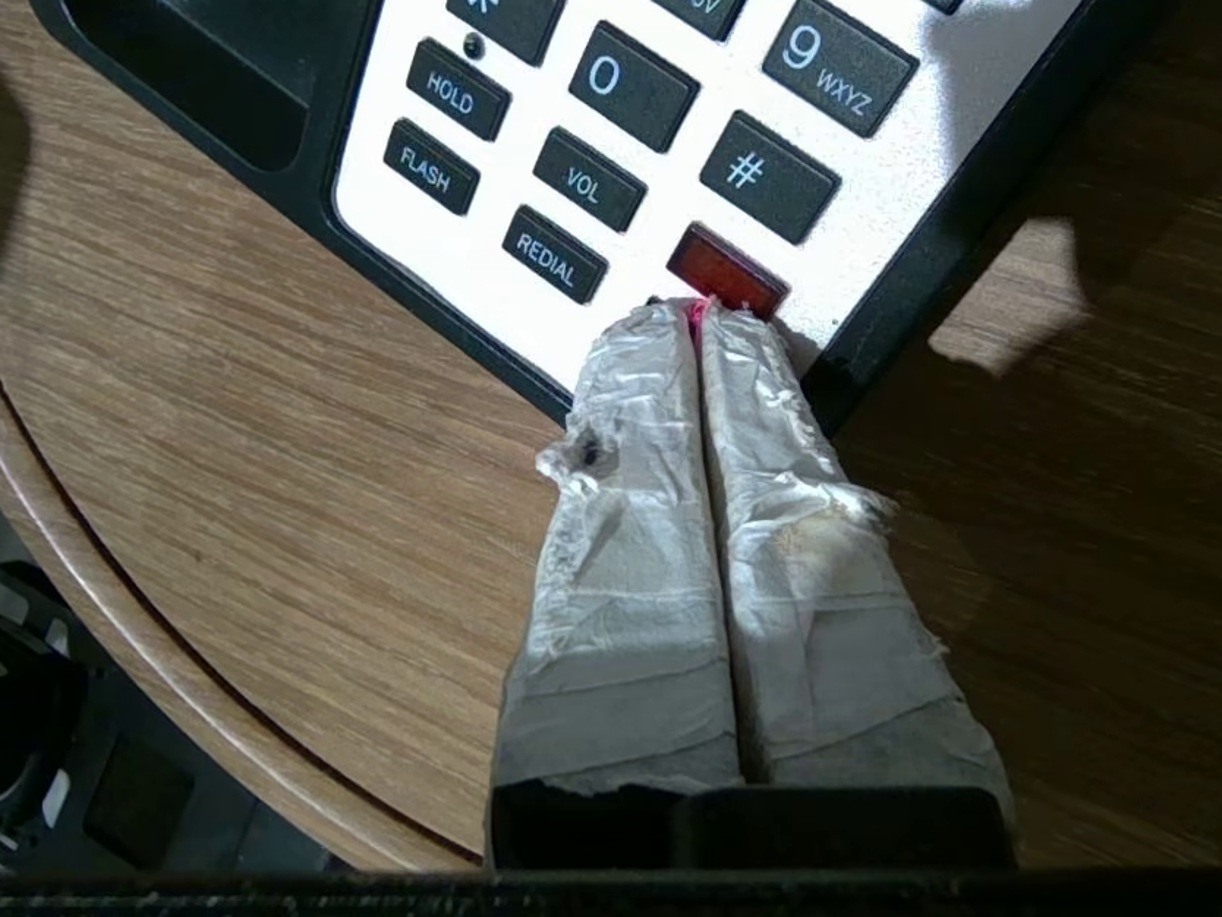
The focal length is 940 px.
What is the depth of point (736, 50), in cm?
10.5
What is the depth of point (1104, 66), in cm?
9.3
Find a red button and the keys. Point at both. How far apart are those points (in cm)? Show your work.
Red button: at (724, 270), depth ≈ 11.6 cm
Keys: at (635, 82), depth ≈ 11.1 cm
Difference across the image ≈ 2.4 cm
Depth difference = 11.6 - 11.1 = 0.5 cm
Straight-line distance = √(difference across the image² + depth difference²) = √(2.4² + 0.5²) = 2.5 cm
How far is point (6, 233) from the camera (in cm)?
21.0
